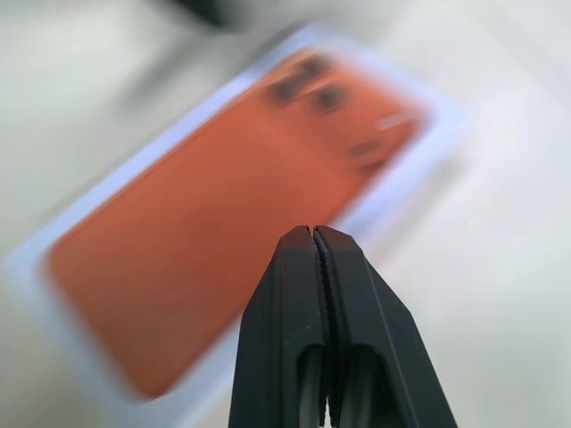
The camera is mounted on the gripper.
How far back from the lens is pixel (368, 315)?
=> 2.5 inches.
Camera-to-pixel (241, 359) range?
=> 2.4 inches.
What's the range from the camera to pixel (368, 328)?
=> 2.4 inches.
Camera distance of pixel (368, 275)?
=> 2.8 inches.
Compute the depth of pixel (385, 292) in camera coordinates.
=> 2.7 inches.
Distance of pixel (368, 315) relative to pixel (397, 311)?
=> 0.3 inches.
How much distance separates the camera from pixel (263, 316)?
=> 2.6 inches.
